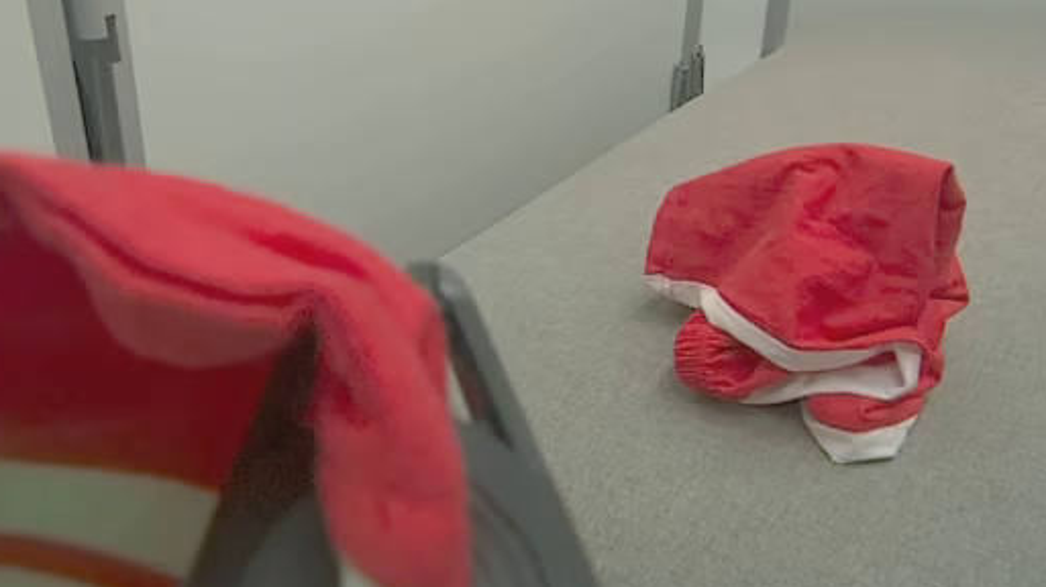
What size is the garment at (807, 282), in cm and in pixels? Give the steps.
Physical size: about 14.3 cm
Opposite edges: (799, 146), (818, 441)
Size in pixels = sqrt((818 - 799)^2 + (441 - 146)^2) = 296 px
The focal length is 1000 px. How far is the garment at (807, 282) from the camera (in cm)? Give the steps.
Distance = focal length * physical size / size in pixels = 1000 * 14.3 / 296 = 48.3 cm
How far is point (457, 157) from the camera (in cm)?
113.1
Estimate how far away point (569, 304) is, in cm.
59.3
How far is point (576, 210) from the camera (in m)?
0.737
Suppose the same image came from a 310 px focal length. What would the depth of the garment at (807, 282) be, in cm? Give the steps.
Distance = focal length * physical size / size in pixels = 310 * 14.3 / 296 = 15.0 cm
